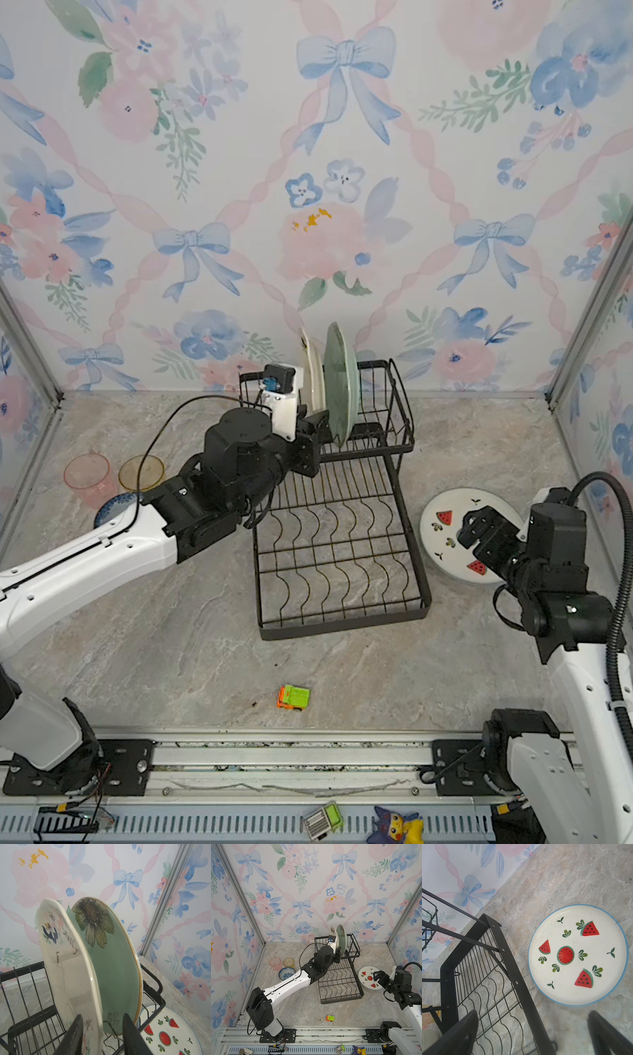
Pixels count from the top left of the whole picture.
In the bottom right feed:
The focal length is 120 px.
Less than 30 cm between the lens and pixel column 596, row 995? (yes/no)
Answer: Yes
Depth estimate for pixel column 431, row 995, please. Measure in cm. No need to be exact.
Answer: About 62 cm
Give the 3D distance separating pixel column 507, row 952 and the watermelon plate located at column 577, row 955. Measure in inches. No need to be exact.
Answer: About 7 in
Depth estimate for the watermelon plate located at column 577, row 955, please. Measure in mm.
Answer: About 249 mm
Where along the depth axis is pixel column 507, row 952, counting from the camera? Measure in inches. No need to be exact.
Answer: About 13 in
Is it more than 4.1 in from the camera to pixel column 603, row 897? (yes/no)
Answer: Yes
